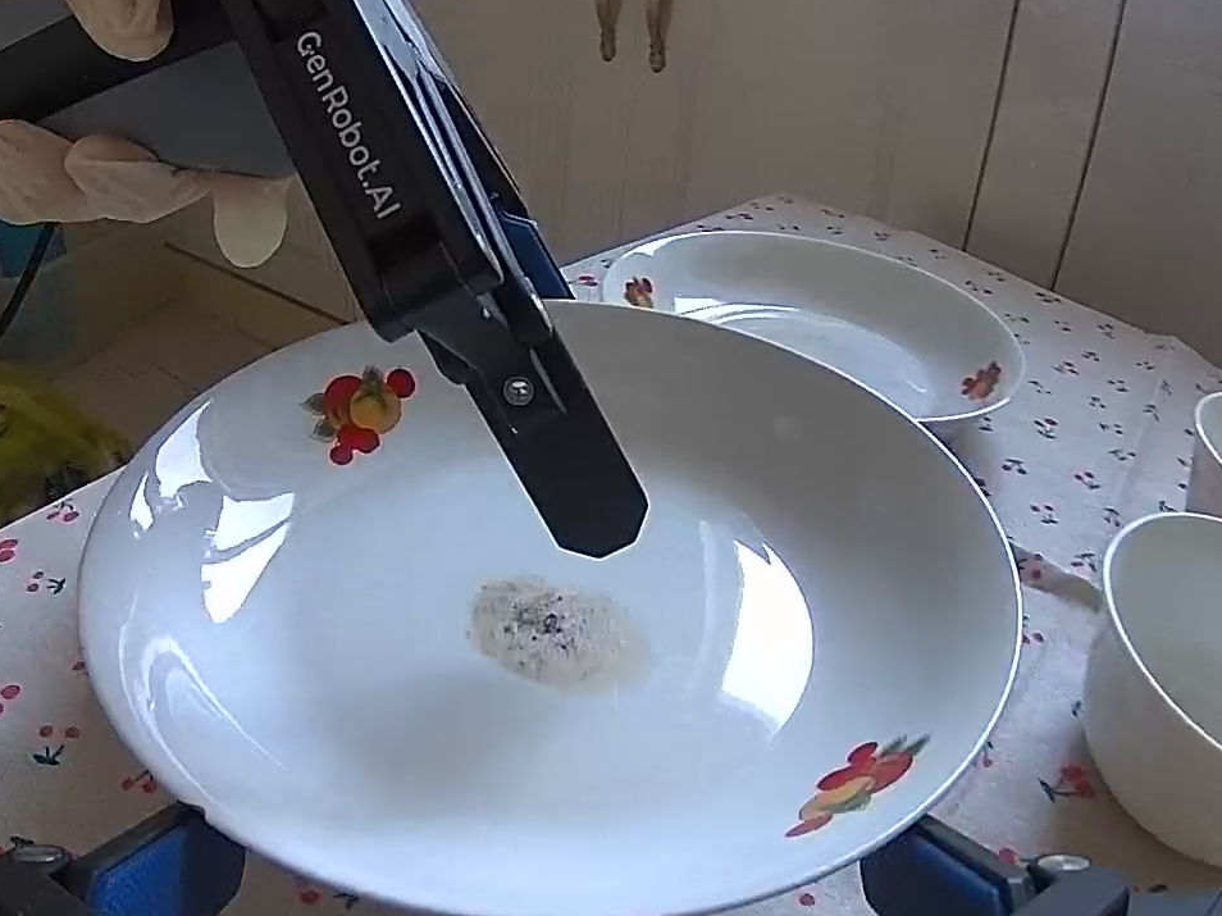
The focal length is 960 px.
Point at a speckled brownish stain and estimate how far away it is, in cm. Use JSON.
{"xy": [559, 639], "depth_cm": 17.5}
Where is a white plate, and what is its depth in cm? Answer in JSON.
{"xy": [360, 646], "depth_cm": 17.2}
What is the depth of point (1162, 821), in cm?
19.7
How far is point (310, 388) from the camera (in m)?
0.20
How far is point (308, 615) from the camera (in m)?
0.17
